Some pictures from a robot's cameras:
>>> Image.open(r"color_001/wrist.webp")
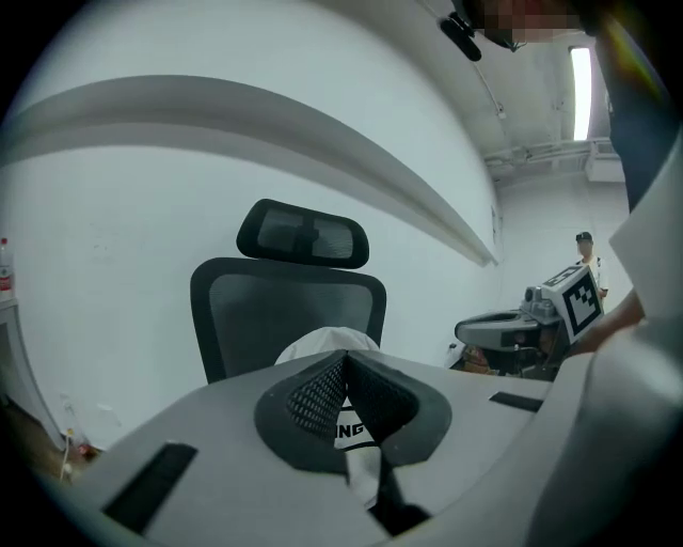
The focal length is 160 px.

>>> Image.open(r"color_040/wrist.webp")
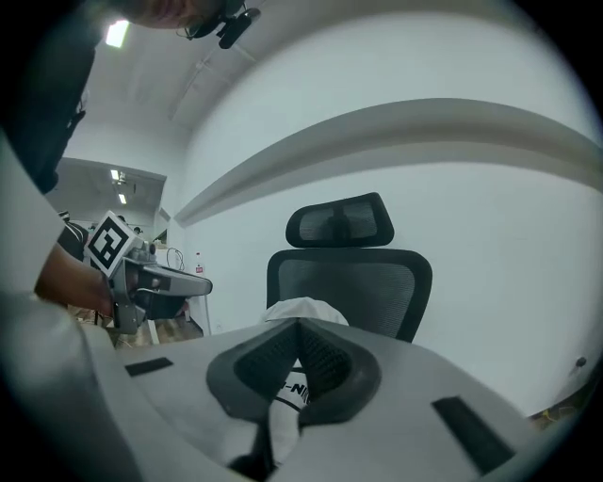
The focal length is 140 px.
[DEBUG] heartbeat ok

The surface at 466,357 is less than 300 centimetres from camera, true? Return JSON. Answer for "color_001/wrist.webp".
{"value": true}
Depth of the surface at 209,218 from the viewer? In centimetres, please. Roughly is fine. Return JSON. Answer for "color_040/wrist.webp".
{"value_cm": 117}
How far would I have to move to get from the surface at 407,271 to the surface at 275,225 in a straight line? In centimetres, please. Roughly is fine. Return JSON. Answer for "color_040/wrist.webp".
{"value_cm": 59}
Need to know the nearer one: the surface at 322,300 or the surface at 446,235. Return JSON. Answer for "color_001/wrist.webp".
{"value": "surface at 322,300"}
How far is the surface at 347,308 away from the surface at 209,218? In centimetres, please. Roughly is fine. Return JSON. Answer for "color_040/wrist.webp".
{"value_cm": 132}
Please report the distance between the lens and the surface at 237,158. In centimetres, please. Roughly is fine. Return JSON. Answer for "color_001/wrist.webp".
{"value_cm": 38}
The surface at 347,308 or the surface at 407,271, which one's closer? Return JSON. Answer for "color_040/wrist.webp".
{"value": "surface at 407,271"}
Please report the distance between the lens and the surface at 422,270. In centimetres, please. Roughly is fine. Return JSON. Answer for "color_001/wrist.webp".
{"value_cm": 92}
